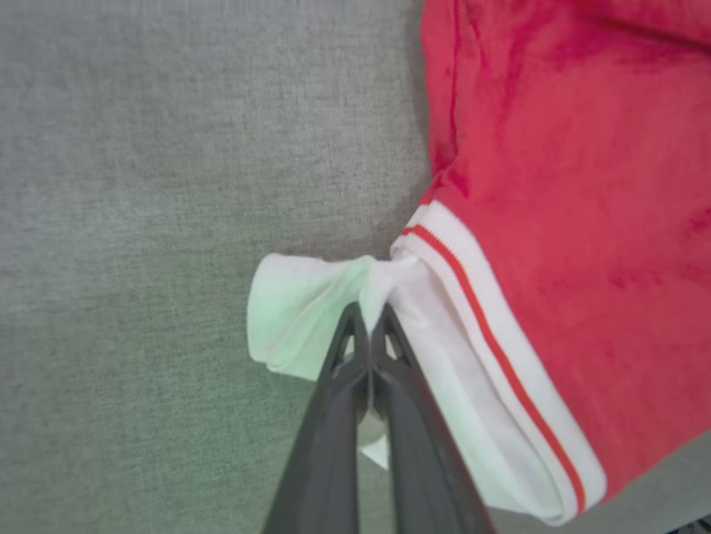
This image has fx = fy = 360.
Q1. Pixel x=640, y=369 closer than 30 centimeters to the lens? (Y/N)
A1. Y

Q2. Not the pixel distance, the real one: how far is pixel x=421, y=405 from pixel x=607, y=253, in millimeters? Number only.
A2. 120

